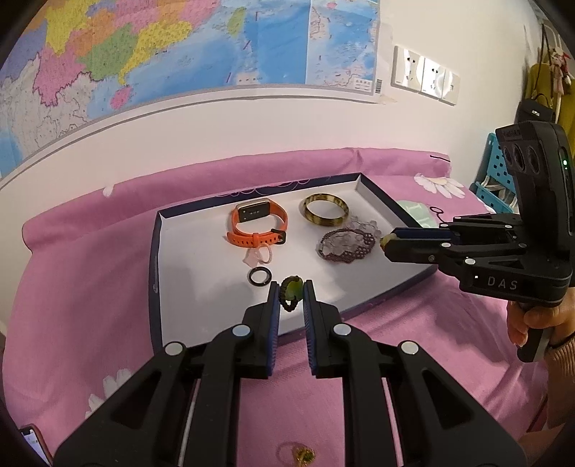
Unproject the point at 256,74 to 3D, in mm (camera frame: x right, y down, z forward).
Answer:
(-47, -224, 255)

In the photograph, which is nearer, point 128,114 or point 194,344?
point 194,344

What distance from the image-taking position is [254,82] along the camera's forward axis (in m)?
0.262

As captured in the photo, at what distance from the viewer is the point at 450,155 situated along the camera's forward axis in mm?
501

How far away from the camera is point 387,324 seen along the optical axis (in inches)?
7.03

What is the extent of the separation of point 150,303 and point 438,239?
0.229 m

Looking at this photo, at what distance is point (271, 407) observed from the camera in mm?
124

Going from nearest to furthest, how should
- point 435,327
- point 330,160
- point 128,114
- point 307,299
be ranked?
point 307,299 → point 435,327 → point 128,114 → point 330,160

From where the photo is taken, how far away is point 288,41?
0.760 feet

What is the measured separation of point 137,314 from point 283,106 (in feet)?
1.099

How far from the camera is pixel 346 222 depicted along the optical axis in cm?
27.8

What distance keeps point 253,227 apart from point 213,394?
0.735 ft

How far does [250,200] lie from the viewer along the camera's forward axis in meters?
0.281

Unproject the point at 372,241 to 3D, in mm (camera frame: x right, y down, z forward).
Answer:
(97, 12, 244)

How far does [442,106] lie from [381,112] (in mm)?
216

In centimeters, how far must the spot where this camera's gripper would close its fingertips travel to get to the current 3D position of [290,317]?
6.7

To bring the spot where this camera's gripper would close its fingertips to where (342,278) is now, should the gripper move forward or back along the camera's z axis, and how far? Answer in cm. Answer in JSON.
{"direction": "forward", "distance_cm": 8.6}

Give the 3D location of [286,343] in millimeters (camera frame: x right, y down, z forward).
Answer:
(-2, 90, 162)

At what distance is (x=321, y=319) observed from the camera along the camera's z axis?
89mm

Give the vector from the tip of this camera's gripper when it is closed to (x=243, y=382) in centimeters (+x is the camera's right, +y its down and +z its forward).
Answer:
(-3.5, 8.1, 0.7)

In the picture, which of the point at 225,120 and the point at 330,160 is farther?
the point at 330,160

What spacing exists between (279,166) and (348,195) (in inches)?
4.64

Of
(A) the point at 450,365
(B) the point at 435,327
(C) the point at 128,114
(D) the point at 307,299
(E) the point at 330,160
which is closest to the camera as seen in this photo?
(D) the point at 307,299

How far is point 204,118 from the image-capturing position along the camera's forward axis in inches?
10.73

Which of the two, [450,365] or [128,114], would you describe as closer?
[450,365]

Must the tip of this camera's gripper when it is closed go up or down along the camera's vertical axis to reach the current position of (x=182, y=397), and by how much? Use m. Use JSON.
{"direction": "down", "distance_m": 0.020}

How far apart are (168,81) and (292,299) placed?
0.310 m
